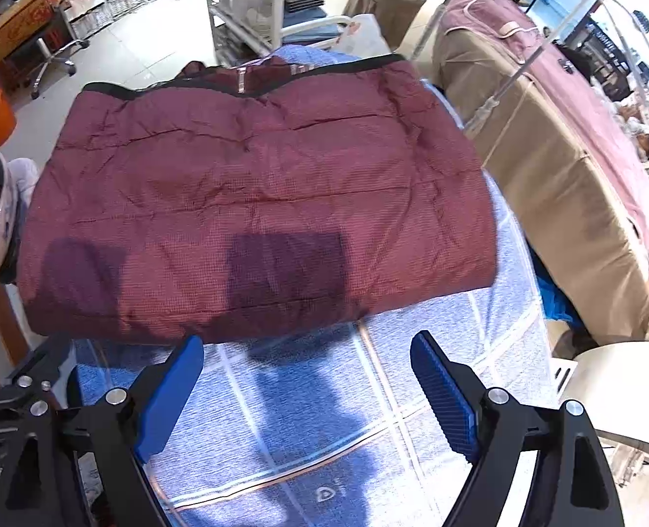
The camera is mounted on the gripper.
Tell me which of the beige cover at (551, 170) and the dark red quilted jacket at (257, 209) sits nearer to the lens. Reply in plain English.
Looking at the beige cover at (551, 170) and the dark red quilted jacket at (257, 209), the camera sits closer to the dark red quilted jacket.

Straight-line distance, the beige cover at (551, 170) to the dark red quilted jacket at (257, 209) in cm? A rough figure will do. Reply in plain English.
The actual distance between the beige cover at (551, 170) and the dark red quilted jacket at (257, 209) is close to 95 cm.

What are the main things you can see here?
I can see a dark red quilted garment, a blue checked cloth, a beige and pink covered surface, and two black gripper jaws with blue pads.

Who is nearer to the camera, the spot at (430, 455) or the spot at (312, 17)? Reply in plain English.
Between the spot at (312, 17) and the spot at (430, 455), the nearer to the camera turns out to be the spot at (430, 455).

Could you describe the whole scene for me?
A dark red quilted garment is laid out on a surface covered with a blue checked cloth, and a gripper with blue pads reaches in from the bottom. To the right is another surface with beige and pink coverings, and the cluttered background shows a light tiled floor.

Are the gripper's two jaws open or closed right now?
The two jaws are open, with a wide gap between them.

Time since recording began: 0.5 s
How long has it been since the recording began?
0.5 s

